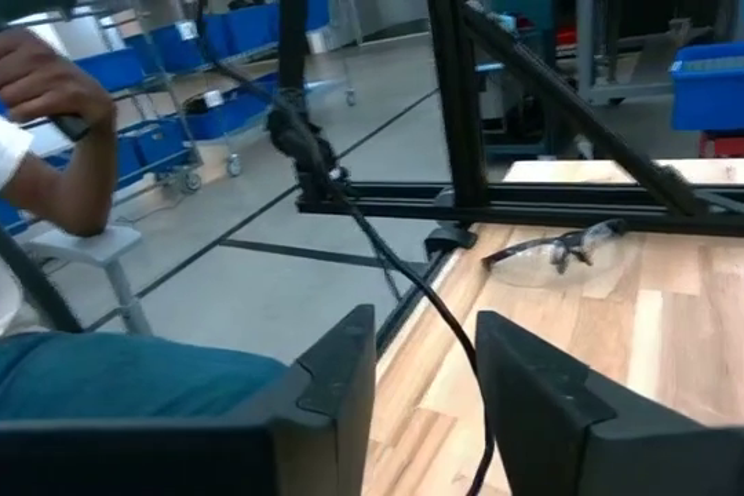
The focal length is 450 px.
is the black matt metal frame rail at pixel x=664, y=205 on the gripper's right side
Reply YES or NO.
YES
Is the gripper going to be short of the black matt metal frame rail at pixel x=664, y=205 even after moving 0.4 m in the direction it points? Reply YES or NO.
NO
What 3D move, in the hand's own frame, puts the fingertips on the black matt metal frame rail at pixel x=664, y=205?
0.262 m to the right, 0.056 m down, 0.327 m forward
